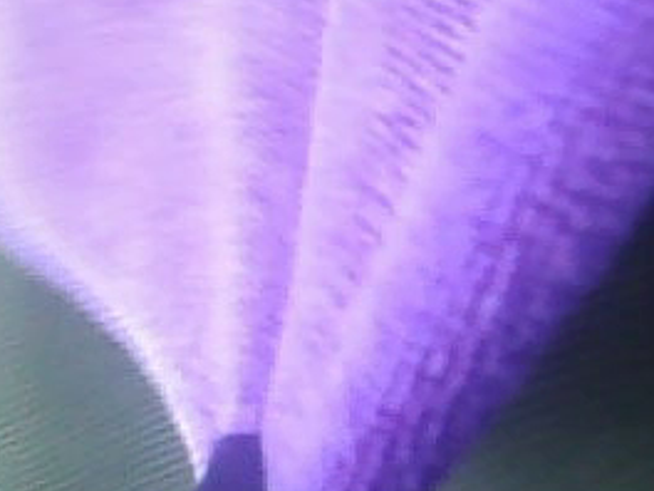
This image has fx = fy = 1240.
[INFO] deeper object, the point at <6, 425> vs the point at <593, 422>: the point at <6, 425>
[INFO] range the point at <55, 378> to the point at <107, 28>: 0.061 metres
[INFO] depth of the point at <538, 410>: 0.137 metres
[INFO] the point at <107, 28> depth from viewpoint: 0.161 metres
